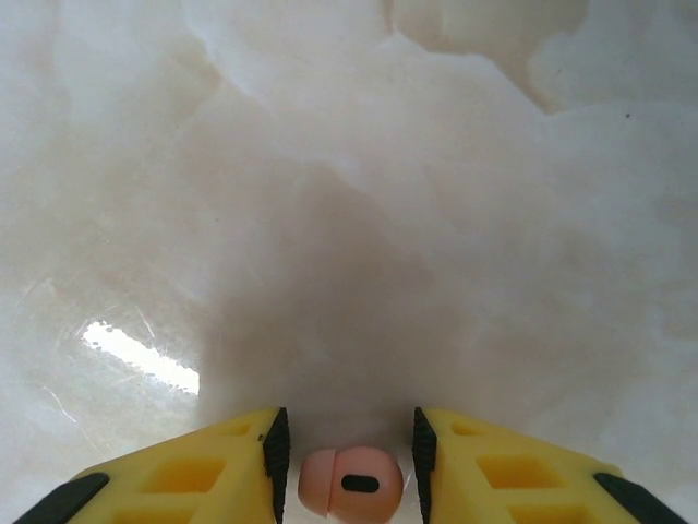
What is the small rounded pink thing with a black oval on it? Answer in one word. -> Earbud
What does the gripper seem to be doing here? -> It seems to be lining up its jaws to pick up a small object, or to have just let it go.
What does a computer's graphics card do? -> A graphics card processes and produces the images shown on a computer's screen.
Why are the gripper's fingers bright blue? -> The gripper's fingers are actually yellow with black parts, not blue.
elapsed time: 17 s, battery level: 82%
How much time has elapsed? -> The elapsed time is 17 seconds.
The pink earbud at [351, 485] is how far from the camera? -> Around 8.6 cm.
